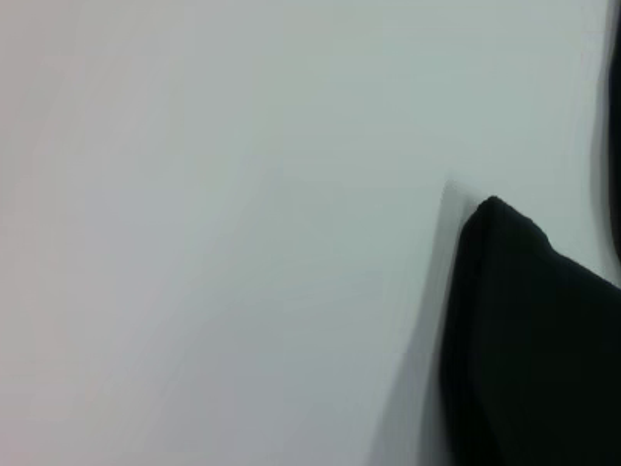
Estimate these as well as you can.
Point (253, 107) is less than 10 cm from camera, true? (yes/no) no
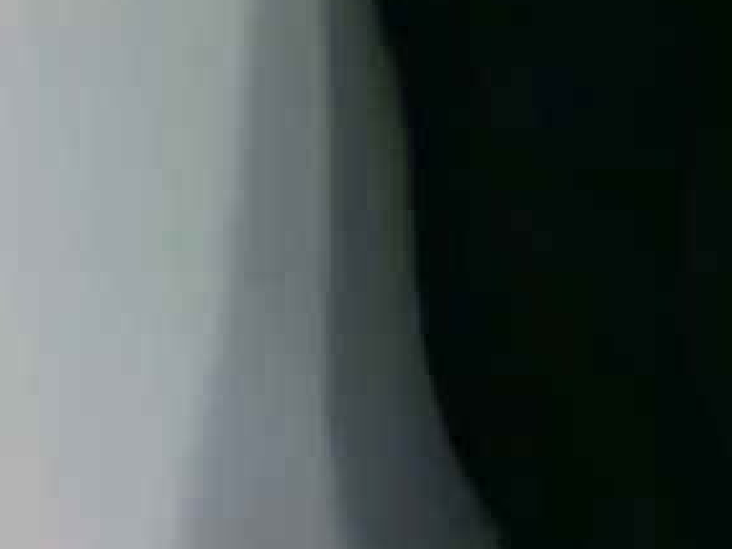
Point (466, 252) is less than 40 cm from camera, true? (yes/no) yes
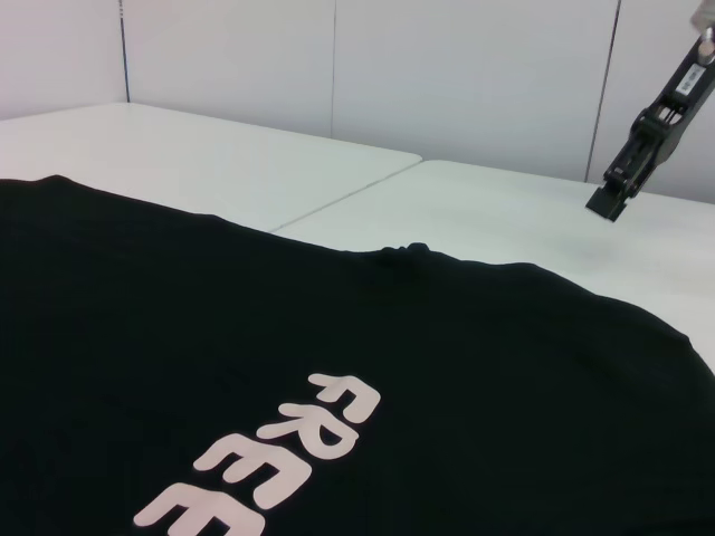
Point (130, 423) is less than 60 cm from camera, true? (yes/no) yes
